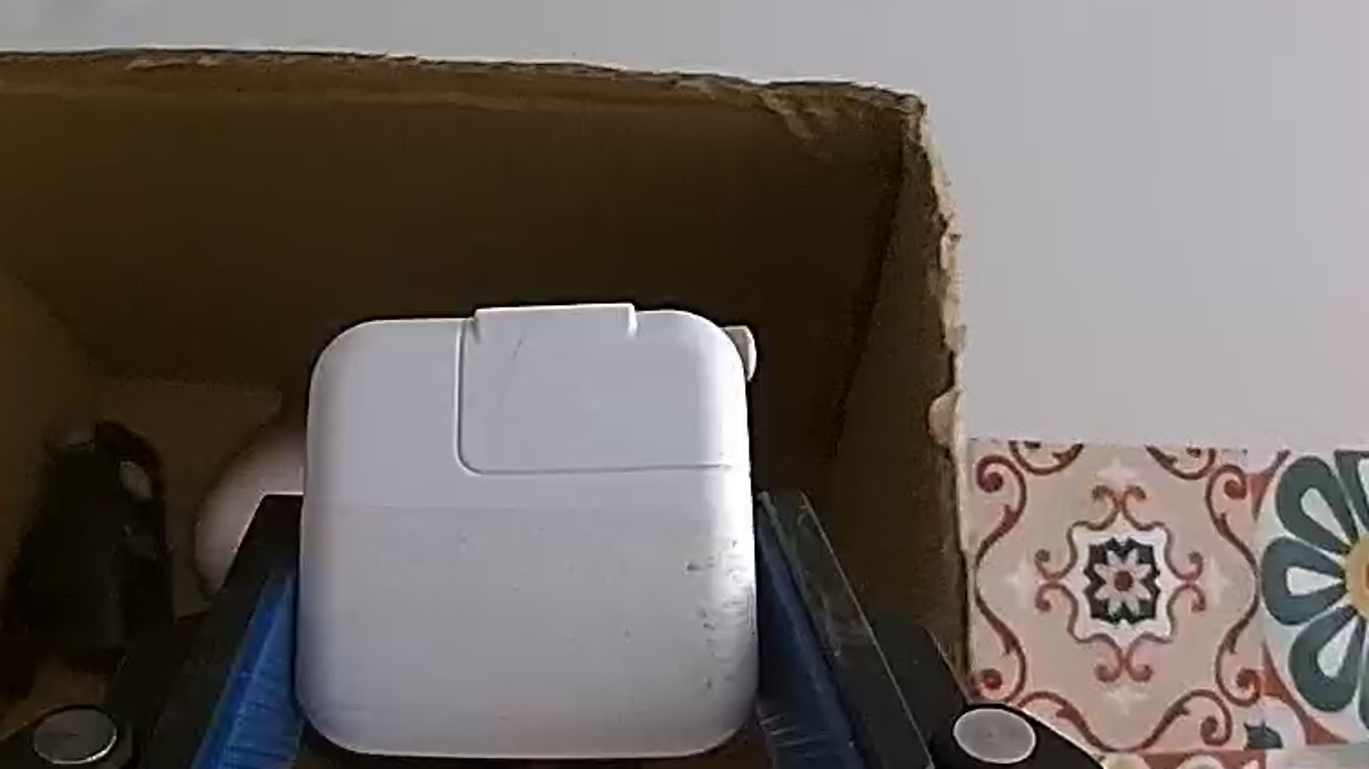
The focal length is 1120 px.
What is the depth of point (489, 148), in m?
0.207
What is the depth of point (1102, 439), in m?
0.298
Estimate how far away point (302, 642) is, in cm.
9.8
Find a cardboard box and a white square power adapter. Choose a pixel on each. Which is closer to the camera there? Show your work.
Cardboard box: pixel (4, 251), depth ≈ 27.9 cm
White square power adapter: pixel (529, 529), depth ≈ 10.1 cm
Compare the depths: 10.1 < 27.9
Closer: white square power adapter
